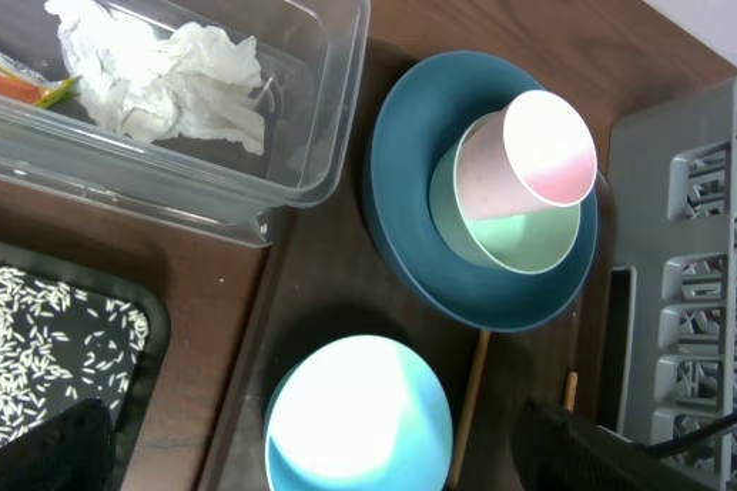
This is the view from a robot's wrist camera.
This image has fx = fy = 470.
(1) is the pale green bowl at pixel (x=522, y=243) left of the jaws
Write 1 for yes and 0 for no.
Solution: 0
(2) is the tissue at pixel (x=160, y=87) left of the jaws
Write 1 for yes and 0 for no.
Solution: 1
(3) is the pink cup at pixel (x=528, y=154) left of the jaws
Write 1 for yes and 0 for no.
Solution: 0
(4) is the dark blue plate at pixel (x=462, y=84) left of the jaws
Write 1 for yes and 0 for no.
Solution: 0
(5) is the pale blue-white bowl at pixel (x=359, y=430) left of the jaws
Write 1 for yes and 0 for no.
Solution: 0
(6) is the brown serving tray at pixel (x=331, y=294) left of the jaws
Write 1 for yes and 0 for no.
Solution: 0
(7) How far is the pale blue-white bowl at pixel (x=359, y=430) beyond where the jaws currently end, along the gripper axis?
Solution: 156 mm
(8) How far ahead of the fingertips, along the gripper's axis, is the pink cup at pixel (x=528, y=154)?
Solution: 233 mm
